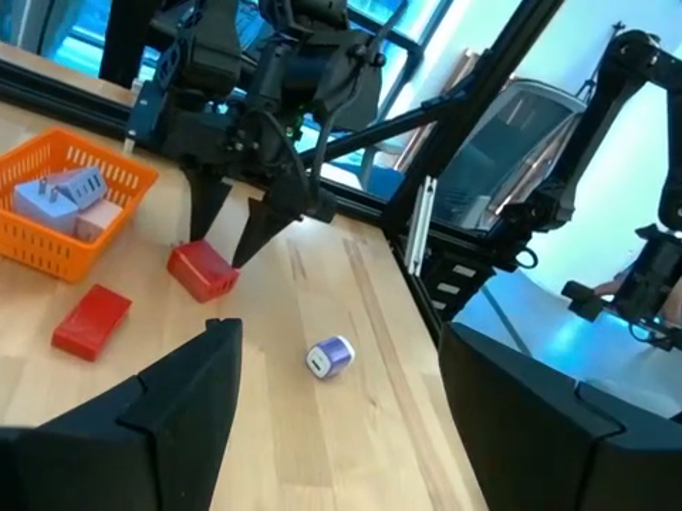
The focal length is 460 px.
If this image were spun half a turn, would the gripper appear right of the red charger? No
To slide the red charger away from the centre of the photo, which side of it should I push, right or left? Right
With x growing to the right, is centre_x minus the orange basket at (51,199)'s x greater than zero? Yes
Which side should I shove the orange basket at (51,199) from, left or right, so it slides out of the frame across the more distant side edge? Left
